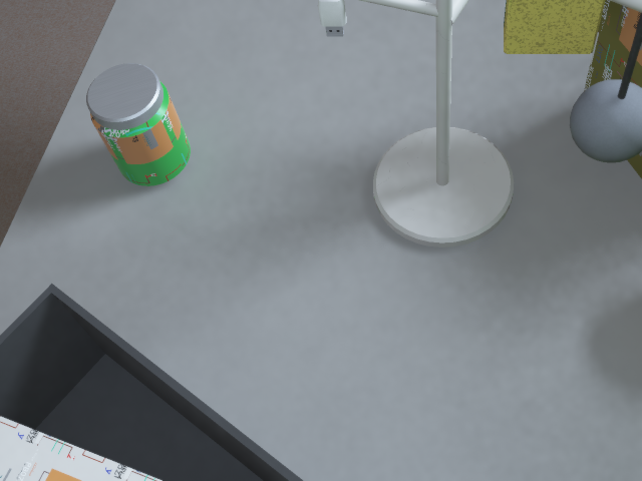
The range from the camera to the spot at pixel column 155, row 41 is 899 mm.
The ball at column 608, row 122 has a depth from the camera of 409 mm.
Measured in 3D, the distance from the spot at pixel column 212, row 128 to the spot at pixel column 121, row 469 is 416 mm.
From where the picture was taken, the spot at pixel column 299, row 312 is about 719 mm away.
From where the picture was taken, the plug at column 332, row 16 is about 577 mm away.
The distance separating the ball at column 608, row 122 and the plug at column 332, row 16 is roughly 234 mm.
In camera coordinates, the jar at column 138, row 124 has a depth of 726 mm.
